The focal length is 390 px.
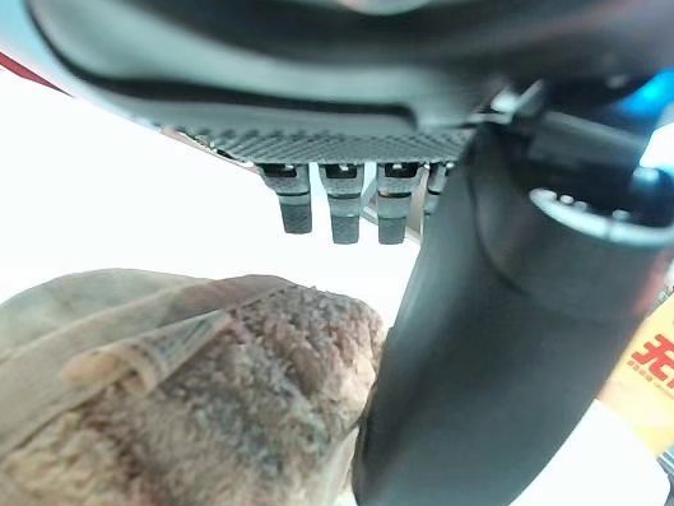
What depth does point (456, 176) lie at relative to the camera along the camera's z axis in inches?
2.37

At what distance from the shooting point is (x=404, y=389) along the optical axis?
0.228 ft

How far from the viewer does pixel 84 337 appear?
0.082 m

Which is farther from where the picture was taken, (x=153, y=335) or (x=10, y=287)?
(x=10, y=287)

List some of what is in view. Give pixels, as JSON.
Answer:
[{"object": "cloth", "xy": [168, 404]}]

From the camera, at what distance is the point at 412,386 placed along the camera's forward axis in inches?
2.67

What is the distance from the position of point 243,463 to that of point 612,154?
0.085m

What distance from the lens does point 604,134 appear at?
47 mm

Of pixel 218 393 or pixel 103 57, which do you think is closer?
pixel 103 57

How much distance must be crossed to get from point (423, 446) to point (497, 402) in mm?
17

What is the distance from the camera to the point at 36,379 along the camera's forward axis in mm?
74

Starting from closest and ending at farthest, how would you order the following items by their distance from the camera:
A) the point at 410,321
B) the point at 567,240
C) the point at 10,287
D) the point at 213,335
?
the point at 567,240 < the point at 410,321 < the point at 213,335 < the point at 10,287

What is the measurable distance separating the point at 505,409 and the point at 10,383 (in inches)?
3.36

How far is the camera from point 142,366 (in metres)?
0.079

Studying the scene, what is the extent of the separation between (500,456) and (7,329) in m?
0.104

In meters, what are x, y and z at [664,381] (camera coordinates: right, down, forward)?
(0.232, 0.092, 0.251)

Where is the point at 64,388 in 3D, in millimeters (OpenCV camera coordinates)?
(-47, 24, 72)

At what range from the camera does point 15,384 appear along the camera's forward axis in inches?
2.87
